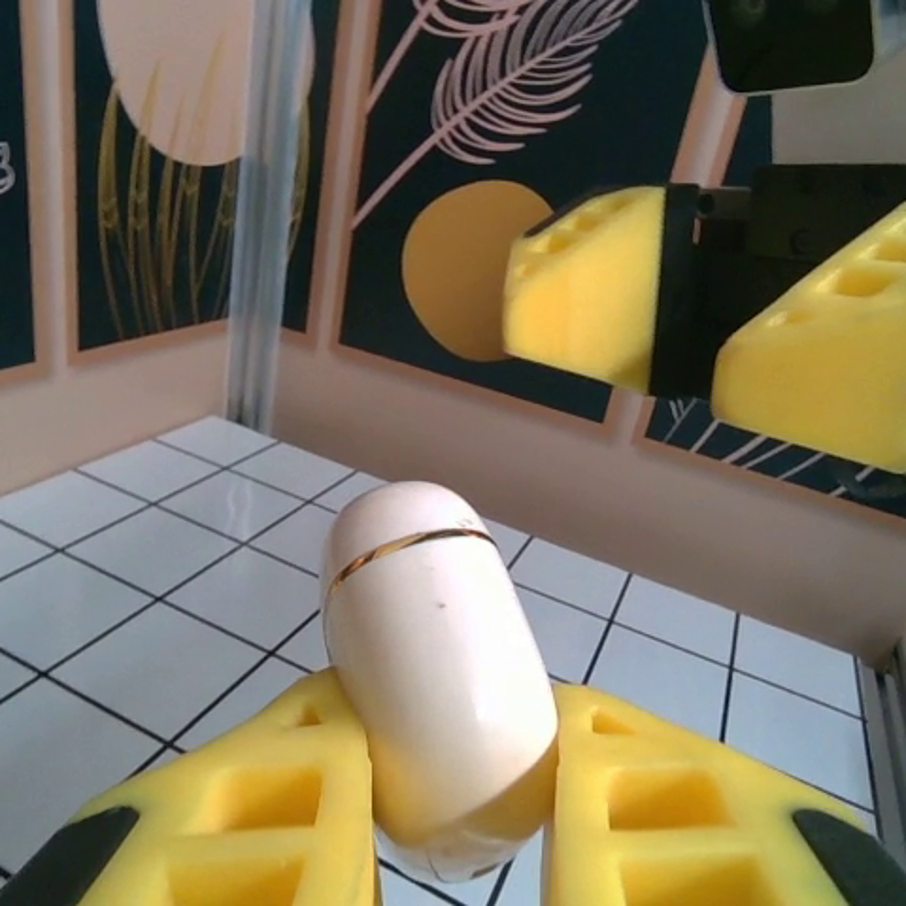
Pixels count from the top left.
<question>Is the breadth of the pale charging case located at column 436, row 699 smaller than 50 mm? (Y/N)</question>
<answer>Y</answer>
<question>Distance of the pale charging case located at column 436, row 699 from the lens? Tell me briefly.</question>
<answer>Close to 73 mm.</answer>
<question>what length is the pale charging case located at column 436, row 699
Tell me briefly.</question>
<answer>My estimate is 42 mm.</answer>
